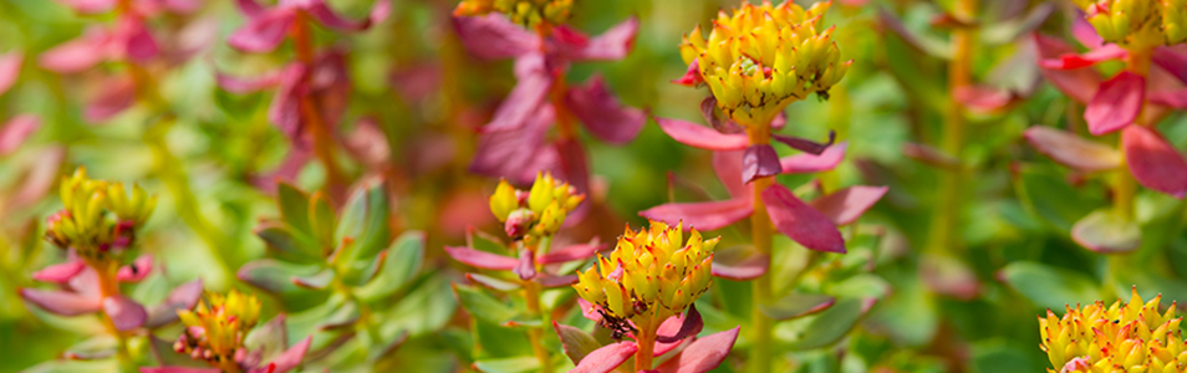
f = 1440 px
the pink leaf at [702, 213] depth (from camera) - 0.277 metres
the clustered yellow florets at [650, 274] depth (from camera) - 0.237 metres
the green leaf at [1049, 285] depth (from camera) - 0.314 metres
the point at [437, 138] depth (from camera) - 0.429 metres
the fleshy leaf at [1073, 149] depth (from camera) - 0.302 metres
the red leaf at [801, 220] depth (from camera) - 0.268 metres
